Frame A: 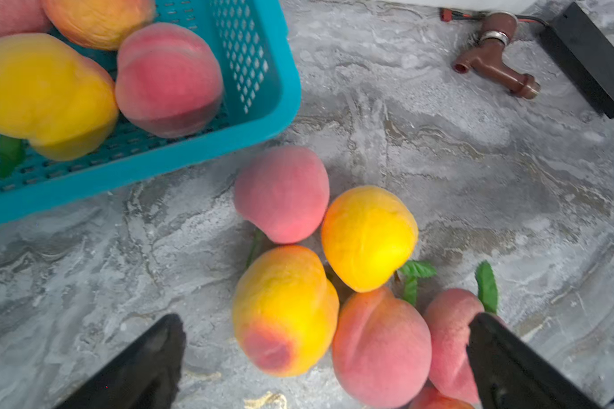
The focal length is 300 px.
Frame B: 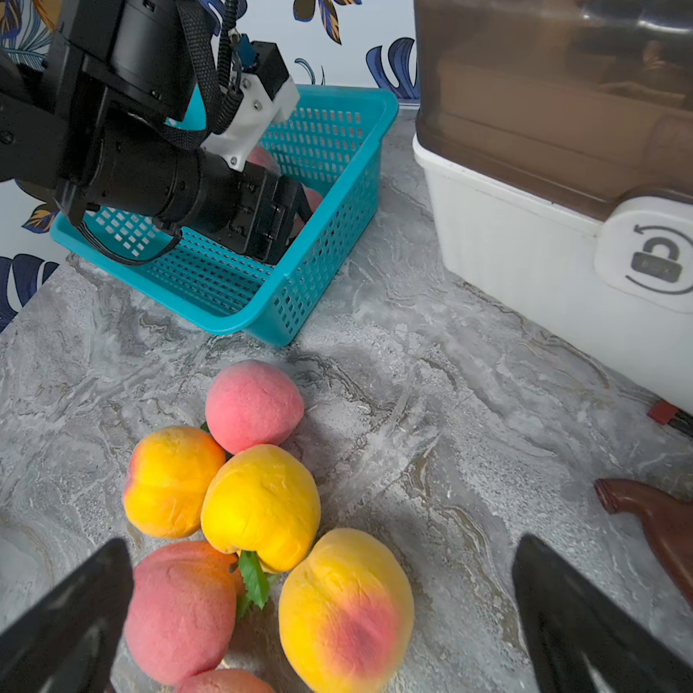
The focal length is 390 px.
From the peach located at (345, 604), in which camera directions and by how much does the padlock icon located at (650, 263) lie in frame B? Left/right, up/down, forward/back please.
13.5 centimeters to the right, then 16.5 centimeters up, then 3.4 centimeters back
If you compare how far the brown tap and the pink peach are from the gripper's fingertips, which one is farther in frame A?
the brown tap
